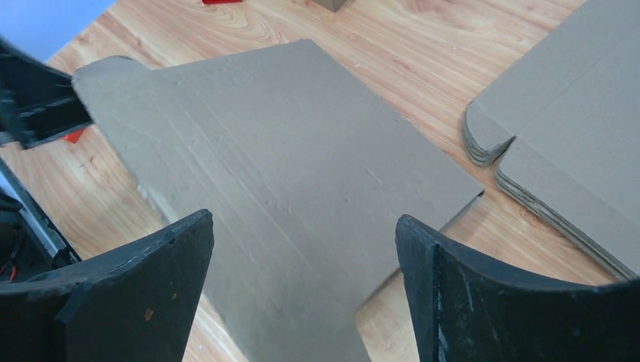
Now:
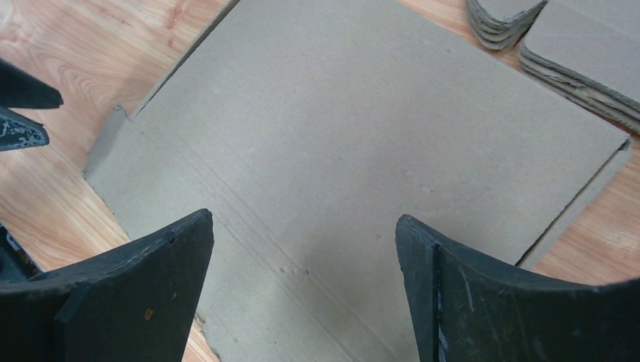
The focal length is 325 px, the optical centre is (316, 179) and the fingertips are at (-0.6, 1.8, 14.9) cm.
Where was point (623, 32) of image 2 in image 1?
[560, 167]
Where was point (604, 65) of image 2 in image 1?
[547, 190]
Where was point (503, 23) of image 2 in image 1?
[486, 151]
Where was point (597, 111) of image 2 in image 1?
[542, 219]
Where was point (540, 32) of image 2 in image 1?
[510, 160]
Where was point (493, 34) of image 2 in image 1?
[479, 156]
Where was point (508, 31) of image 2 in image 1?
[489, 155]
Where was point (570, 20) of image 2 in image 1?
[529, 154]
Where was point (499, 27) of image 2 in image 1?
[483, 153]
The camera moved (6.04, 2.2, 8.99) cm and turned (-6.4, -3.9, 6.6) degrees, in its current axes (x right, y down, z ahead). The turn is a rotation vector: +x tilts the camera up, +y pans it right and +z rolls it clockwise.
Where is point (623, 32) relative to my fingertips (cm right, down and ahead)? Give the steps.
Same point in image 1: (560, 167)
Lens distortion: small
With the camera's turn undone = (560, 167) rotated by (6.4, 3.9, -6.6) degrees = (595, 97)
Parallax in y = 97 - 32 = 65 px
Pixels from centre = 97 - 179 = -82 px
Depth = (focal length * move down - pixels from centre * move ahead) / parallax = (325 * 2.2 - (-82) * 8.99) / 65 = (715 - (-737.18)) / 65 = 1452.18 / 65 = 22.3 cm
Right of the camera ≈ 21.3 cm
Down from the camera ≈ -10.2 cm
Offset = (right, down, depth) - fingertips = (21.3, -10.2, 22.3) - (-0.6, 1.8, 14.9) = (21.9, -12.0, 7.4) cm
Would the fingertips close on that exact spot? no
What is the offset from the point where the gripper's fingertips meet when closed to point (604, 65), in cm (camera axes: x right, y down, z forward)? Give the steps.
Same point in image 1: (547, 190)
Lens distortion: small
With the camera's turn undone = (547, 190) rotated by (6.4, 3.9, -6.6) degrees = (581, 124)
Parallax in y = 124 - 65 = 59 px
Pixels from centre = 124 - 179 = -55 px
Depth = (focal length * move down - pixels from centre * move ahead) / parallax = (325 * 2.2 - (-55) * 8.99) / 59 = (715 - (-494.45)) / 59 = 1209.45 / 59 = 20.5 cm
Right of the camera ≈ 18.4 cm
Down from the camera ≈ -7.2 cm
Offset = (right, down, depth) - fingertips = (18.4, -7.2, 20.5) - (-0.6, 1.8, 14.9) = (19.0, -9.0, 5.6) cm
Would the fingertips close on that exact spot? no
